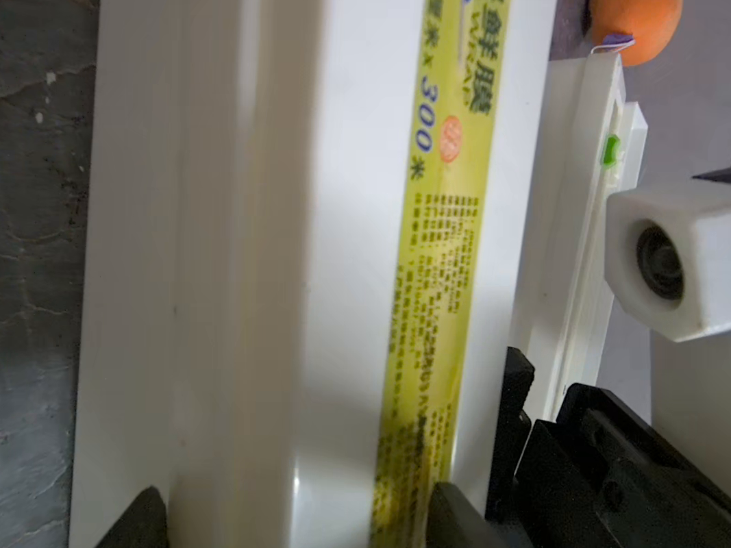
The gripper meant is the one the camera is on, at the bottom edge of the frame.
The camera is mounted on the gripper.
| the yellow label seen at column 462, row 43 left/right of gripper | right |
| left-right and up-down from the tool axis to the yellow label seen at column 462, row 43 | 29 mm to the right; 83 mm up |
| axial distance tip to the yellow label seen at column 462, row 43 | 27 mm |
